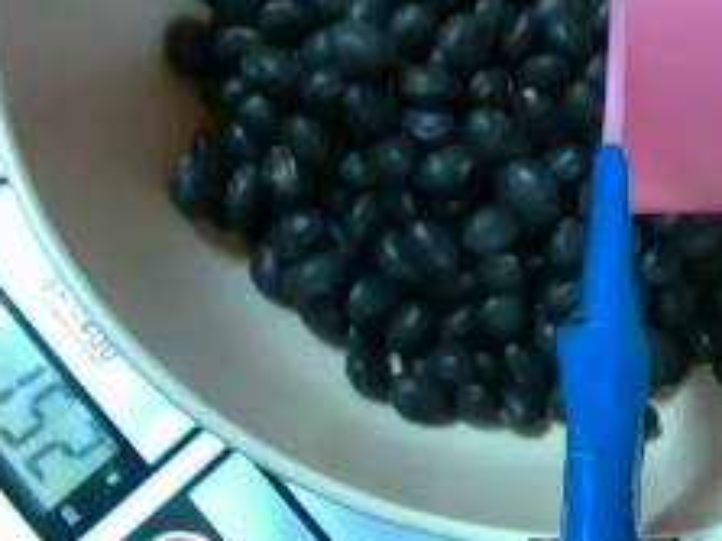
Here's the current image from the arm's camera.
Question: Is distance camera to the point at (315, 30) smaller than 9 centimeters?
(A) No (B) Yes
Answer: (A) No

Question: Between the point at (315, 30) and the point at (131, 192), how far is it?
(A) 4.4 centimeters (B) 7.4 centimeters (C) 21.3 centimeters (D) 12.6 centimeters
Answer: (A) 4.4 centimeters

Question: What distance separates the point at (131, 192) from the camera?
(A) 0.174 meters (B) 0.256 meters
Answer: (A) 0.174 meters

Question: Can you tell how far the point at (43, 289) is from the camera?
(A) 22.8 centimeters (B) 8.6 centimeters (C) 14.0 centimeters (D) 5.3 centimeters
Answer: (A) 22.8 centimeters

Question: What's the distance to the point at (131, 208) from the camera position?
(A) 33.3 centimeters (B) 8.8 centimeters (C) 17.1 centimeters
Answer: (C) 17.1 centimeters

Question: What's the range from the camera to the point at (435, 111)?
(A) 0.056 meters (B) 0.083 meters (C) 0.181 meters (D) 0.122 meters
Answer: (C) 0.181 meters

